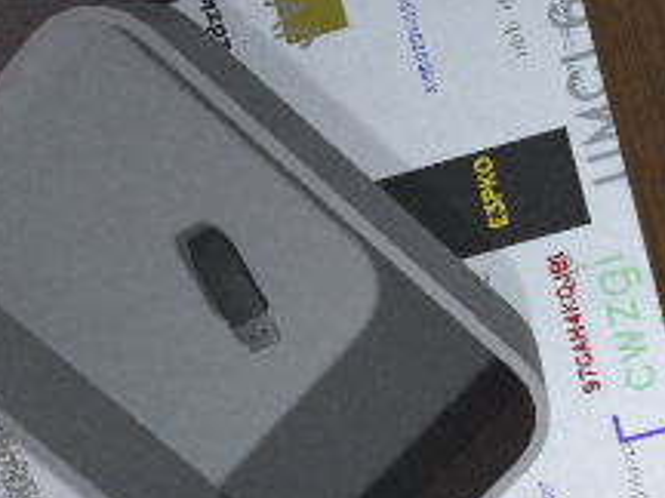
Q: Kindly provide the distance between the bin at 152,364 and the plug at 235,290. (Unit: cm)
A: 4.8
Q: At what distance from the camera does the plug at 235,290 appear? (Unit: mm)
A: 476
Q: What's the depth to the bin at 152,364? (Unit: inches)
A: 19.5
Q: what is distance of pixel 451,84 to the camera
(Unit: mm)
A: 464
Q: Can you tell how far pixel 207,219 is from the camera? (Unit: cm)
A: 48.0
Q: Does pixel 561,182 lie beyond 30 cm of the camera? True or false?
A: true
